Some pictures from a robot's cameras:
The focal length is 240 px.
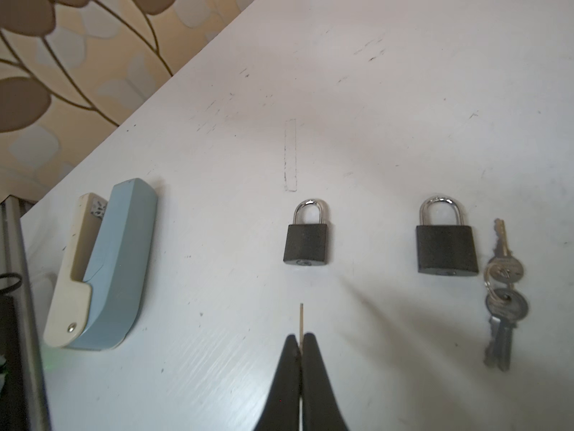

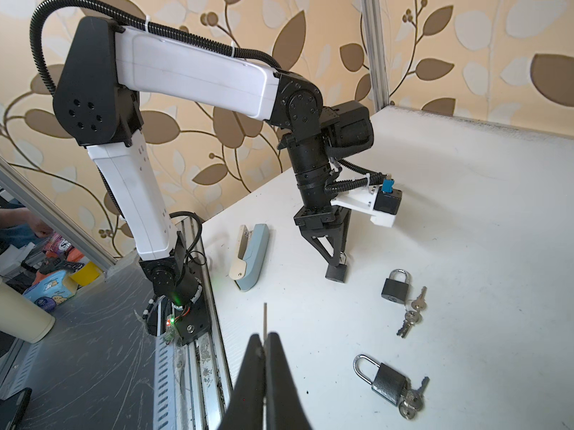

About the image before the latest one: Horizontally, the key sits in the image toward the right.
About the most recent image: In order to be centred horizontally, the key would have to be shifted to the left.
